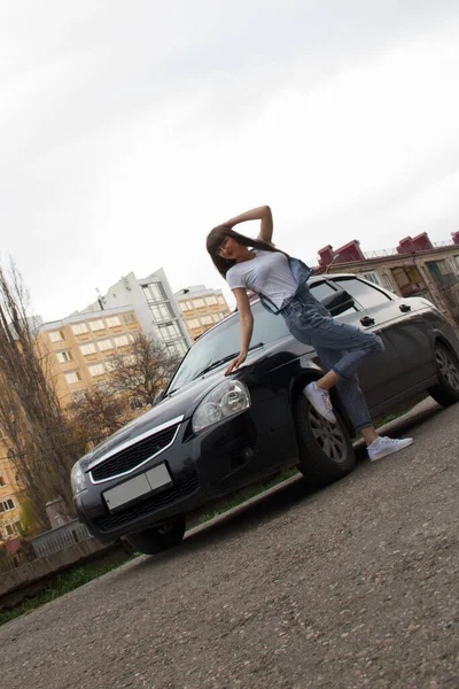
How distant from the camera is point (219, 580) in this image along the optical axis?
12.4 feet

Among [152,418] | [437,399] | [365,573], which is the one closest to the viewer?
[365,573]

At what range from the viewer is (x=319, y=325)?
5.26m

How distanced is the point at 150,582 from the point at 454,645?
9.48 ft

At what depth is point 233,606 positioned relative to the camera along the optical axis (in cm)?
317

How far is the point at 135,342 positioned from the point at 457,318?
2641cm

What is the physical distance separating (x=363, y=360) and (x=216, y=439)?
1.21 metres

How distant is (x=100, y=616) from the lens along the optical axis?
13.8 ft

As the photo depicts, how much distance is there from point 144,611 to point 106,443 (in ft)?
5.75

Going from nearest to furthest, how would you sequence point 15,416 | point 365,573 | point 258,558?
1. point 365,573
2. point 258,558
3. point 15,416

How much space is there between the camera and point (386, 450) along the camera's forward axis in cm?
545

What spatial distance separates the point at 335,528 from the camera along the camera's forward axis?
380cm

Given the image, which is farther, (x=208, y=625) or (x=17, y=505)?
(x=17, y=505)

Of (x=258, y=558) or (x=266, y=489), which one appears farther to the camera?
(x=266, y=489)

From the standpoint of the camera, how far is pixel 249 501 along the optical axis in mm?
7348

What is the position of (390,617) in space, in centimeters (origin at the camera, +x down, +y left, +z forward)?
(77, -46, 230)

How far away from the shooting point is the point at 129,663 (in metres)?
2.95

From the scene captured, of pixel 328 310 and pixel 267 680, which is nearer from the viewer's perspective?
pixel 267 680

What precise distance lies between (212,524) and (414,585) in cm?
417

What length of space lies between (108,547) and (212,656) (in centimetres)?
476

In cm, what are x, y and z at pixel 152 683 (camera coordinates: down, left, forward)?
(108, 25, 259)

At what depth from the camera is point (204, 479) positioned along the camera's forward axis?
477cm

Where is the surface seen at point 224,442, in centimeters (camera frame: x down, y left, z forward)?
(58, 3, 481)
